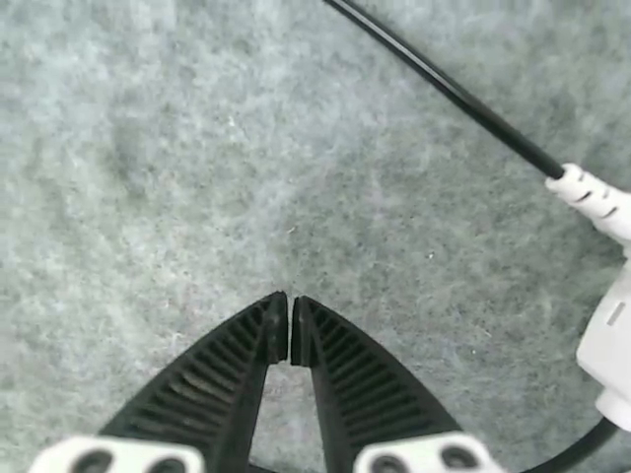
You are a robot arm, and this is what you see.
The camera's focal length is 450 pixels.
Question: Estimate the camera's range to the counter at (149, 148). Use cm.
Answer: Looks like 12.2 centimetres.

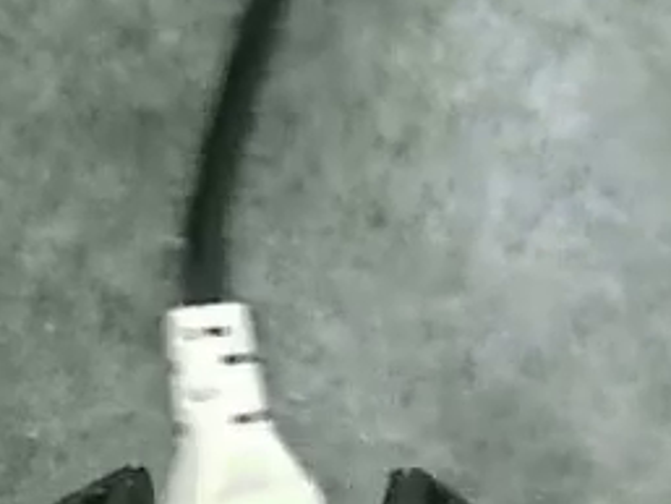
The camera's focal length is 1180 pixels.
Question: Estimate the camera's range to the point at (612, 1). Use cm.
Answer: Looks like 16.8 centimetres.

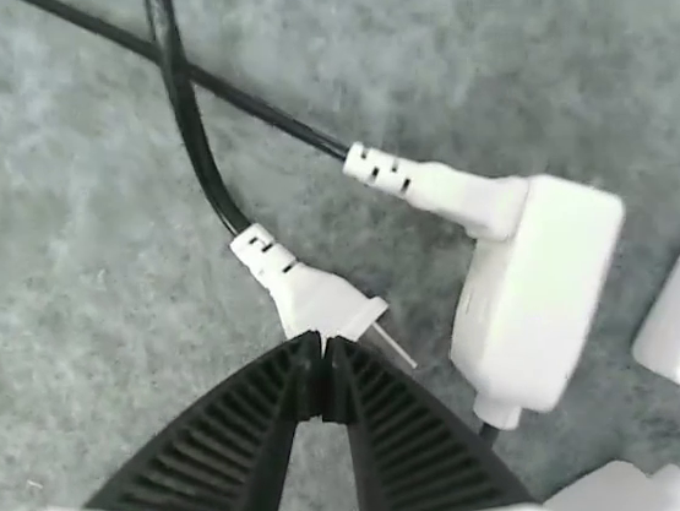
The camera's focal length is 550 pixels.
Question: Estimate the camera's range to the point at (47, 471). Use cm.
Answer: Looks like 14.9 centimetres.

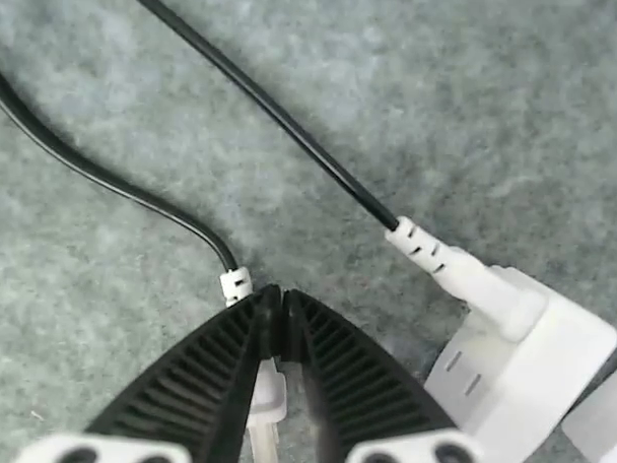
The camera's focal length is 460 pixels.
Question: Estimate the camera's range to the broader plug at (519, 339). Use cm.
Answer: Looks like 11.4 centimetres.

